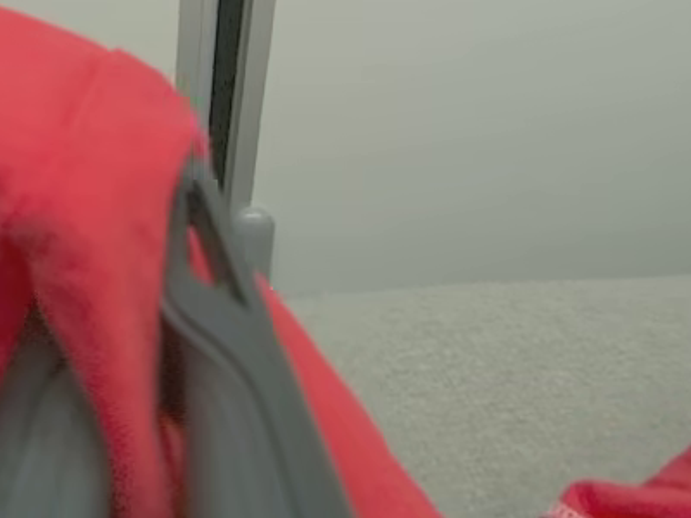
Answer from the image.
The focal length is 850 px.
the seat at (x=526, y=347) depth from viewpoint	421 mm
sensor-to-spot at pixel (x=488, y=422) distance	368 mm
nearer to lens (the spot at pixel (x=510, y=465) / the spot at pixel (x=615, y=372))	the spot at pixel (x=510, y=465)
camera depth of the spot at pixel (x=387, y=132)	738 mm
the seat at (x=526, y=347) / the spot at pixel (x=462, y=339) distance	28 mm
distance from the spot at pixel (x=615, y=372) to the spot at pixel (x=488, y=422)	74 mm
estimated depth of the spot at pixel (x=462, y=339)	426 mm
